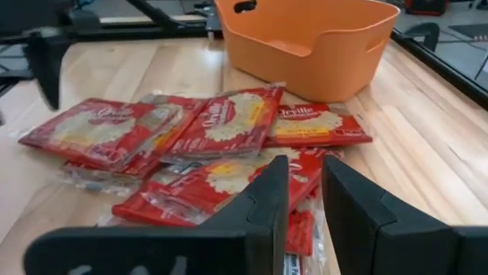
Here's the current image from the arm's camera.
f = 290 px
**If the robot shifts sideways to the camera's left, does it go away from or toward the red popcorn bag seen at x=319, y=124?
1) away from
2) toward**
1) away from

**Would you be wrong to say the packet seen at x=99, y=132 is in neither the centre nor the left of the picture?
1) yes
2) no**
1) yes

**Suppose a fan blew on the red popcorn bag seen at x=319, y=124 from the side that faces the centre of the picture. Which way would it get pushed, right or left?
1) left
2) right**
2) right

